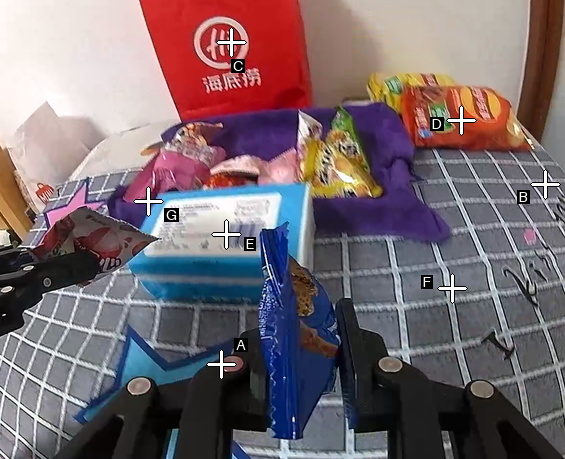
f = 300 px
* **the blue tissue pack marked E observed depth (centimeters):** 23.3
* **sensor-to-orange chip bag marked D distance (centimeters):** 33.3
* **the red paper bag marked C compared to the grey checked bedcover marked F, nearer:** grey checked bedcover
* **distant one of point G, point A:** point G
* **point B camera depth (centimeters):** 27.9
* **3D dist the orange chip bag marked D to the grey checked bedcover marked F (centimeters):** 24.7
